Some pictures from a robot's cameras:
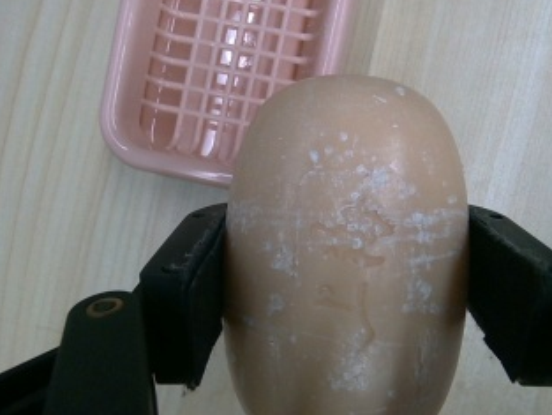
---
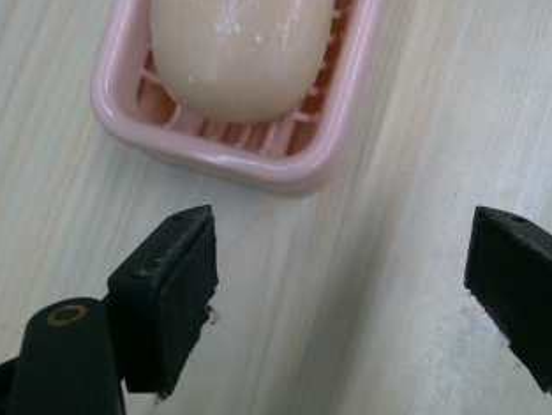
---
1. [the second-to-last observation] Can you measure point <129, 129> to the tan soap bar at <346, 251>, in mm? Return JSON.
{"value_mm": 113}
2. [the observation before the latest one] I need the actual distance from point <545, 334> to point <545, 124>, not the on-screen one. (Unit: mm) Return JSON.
{"value_mm": 125}
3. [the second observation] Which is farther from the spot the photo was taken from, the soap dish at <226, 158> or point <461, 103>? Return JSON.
{"value": "point <461, 103>"}
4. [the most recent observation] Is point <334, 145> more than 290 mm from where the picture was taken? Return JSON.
{"value": false}
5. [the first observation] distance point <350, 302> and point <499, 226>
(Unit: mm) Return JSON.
{"value_mm": 39}
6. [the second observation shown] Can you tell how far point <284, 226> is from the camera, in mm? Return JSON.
{"value_mm": 149}
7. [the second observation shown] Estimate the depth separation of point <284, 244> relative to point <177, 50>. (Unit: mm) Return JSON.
{"value_mm": 33}
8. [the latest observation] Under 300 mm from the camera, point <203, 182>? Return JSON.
{"value": true}
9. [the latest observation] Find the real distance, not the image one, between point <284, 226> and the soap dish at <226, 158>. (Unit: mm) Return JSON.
{"value_mm": 41}
